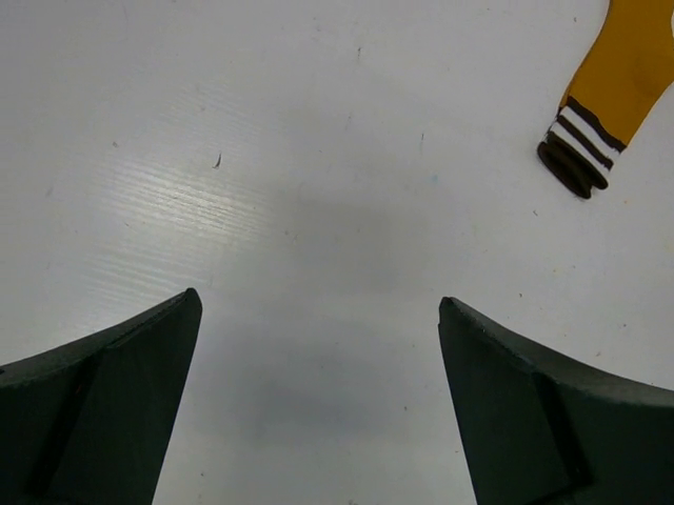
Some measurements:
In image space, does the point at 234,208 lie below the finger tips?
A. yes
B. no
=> B
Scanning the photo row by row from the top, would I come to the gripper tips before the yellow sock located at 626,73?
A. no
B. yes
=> A
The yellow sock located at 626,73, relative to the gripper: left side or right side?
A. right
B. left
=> A
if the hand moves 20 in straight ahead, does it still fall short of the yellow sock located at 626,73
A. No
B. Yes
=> A
